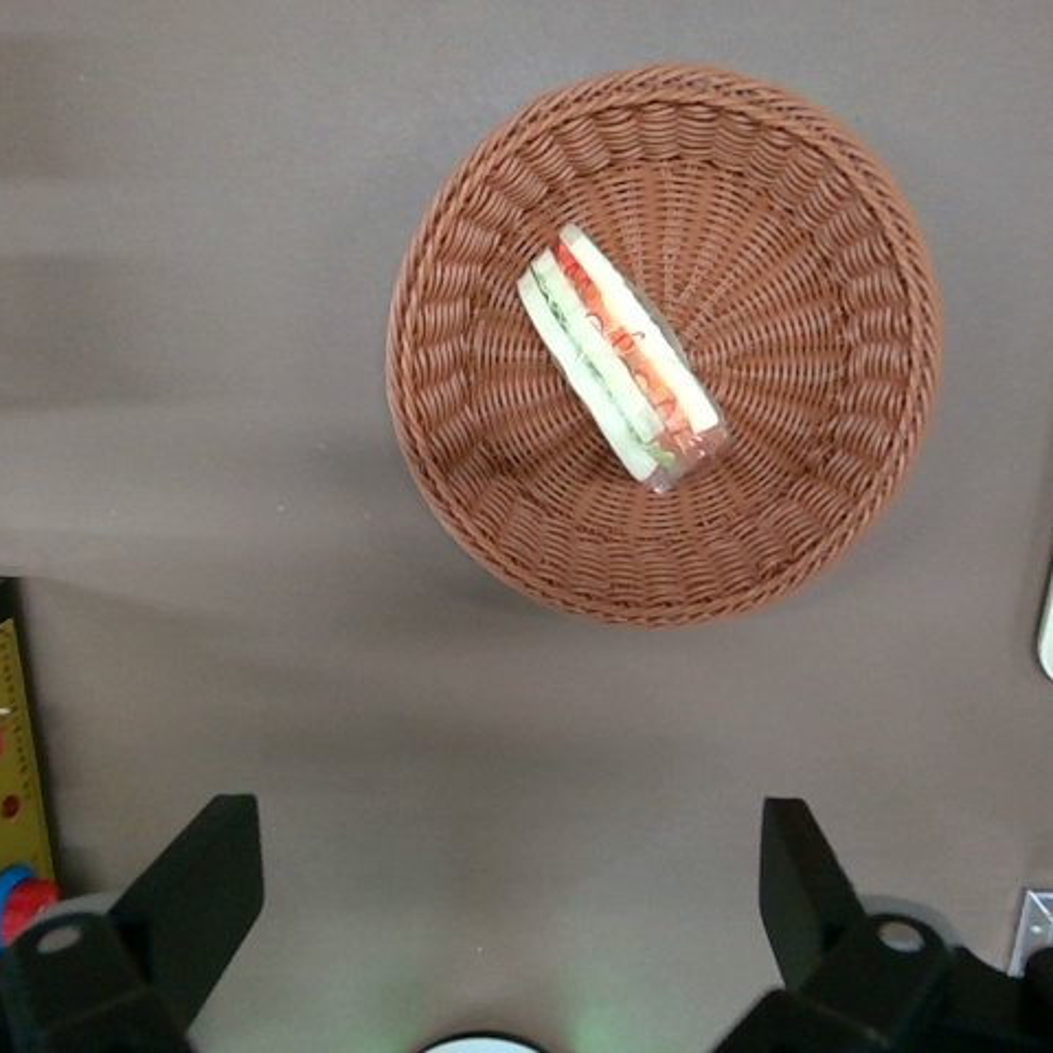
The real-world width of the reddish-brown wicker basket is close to 28.8 cm.
